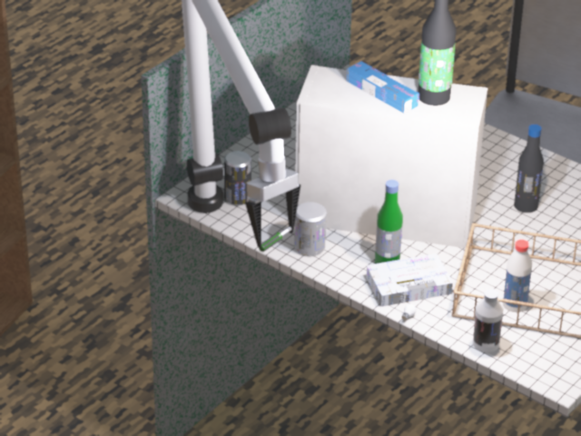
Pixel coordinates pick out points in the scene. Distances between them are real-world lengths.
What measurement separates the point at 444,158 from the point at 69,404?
4.937 feet

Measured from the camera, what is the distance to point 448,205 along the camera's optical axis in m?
4.27

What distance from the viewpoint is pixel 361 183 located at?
4.29 m

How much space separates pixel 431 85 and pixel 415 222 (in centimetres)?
35.3

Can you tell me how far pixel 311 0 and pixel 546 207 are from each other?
2.668 ft

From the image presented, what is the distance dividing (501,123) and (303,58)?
0.92 m

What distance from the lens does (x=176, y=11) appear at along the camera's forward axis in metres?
6.83

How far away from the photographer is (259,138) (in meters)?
3.80

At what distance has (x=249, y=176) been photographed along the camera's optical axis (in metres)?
4.42

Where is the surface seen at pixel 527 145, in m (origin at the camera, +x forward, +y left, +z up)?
(4.356, -0.565, 0.172)

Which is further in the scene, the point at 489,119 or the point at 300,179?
the point at 489,119

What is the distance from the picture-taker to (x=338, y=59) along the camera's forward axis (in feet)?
16.15

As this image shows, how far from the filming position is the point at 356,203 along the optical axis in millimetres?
4326

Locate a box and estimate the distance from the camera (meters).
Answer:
(408, 280), 4.184 meters

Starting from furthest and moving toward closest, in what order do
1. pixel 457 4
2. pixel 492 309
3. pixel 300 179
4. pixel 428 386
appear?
pixel 457 4 > pixel 428 386 > pixel 300 179 > pixel 492 309

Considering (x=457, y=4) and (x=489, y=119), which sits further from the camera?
(x=457, y=4)

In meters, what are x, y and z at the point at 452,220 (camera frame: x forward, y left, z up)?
(4.296, -0.380, -0.005)

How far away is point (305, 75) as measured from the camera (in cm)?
481.8
